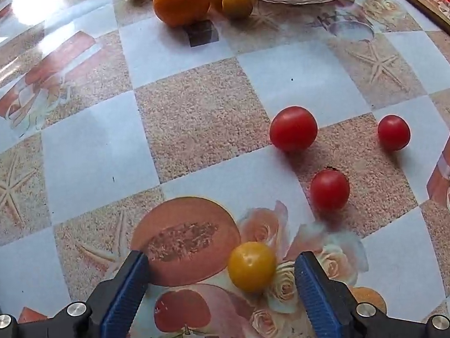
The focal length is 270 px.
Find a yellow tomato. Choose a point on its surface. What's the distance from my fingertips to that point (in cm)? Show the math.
Where the fingertips would meet: at (220, 255), depth ≈ 13.1 cm
Yellow tomato: at (251, 262), depth ≈ 10.8 cm
Ahead = object depth - fingertip depth = 10.8 - 13.1 = -2.3 cm
Right of the fingertips ≈ 1.3 cm
Down from the fingertips ≈ -0.3 cm
Straight-line distance = √(ahead² + right² + down²) = √((-2.3)² + 1.3² + (-0.3)²) = 2.7 cm
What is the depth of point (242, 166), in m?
0.137
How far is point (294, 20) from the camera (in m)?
0.169
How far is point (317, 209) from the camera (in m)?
0.130
